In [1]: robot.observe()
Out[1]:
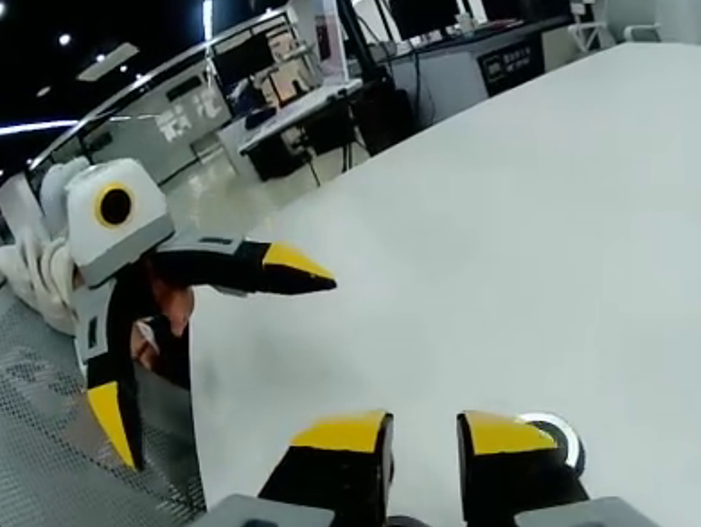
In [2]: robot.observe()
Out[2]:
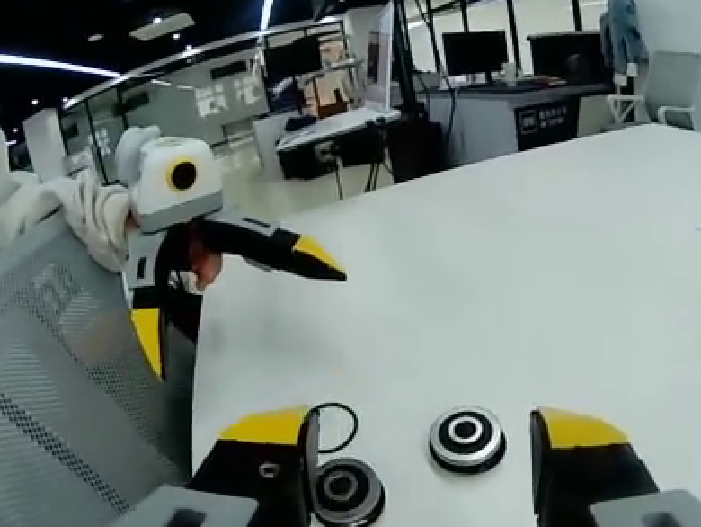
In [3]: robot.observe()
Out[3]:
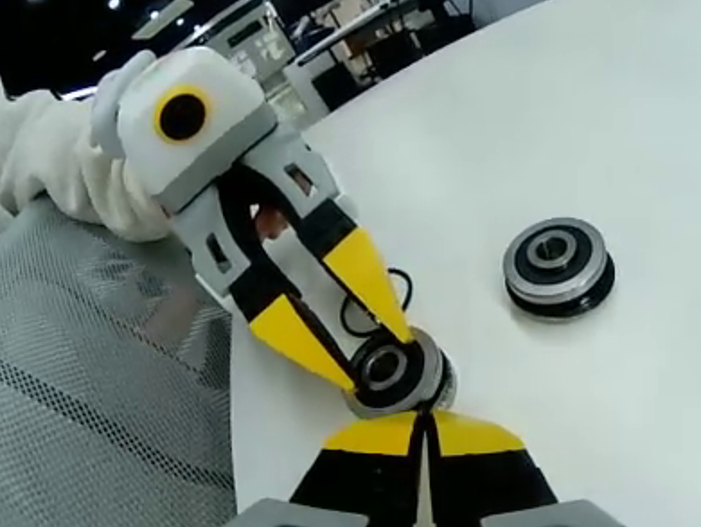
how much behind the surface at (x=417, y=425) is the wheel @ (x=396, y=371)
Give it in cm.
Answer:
around 3.8 centimeters
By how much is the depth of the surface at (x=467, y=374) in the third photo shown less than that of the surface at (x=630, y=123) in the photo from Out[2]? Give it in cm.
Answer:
162.2 centimeters
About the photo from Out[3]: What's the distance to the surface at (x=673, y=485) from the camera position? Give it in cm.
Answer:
around 6.4 centimeters
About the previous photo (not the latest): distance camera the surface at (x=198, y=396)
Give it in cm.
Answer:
around 29.9 centimeters
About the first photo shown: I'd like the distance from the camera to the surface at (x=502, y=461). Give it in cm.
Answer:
around 7.8 centimeters
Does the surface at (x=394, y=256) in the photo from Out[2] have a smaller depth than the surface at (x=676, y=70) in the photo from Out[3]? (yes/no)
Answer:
no
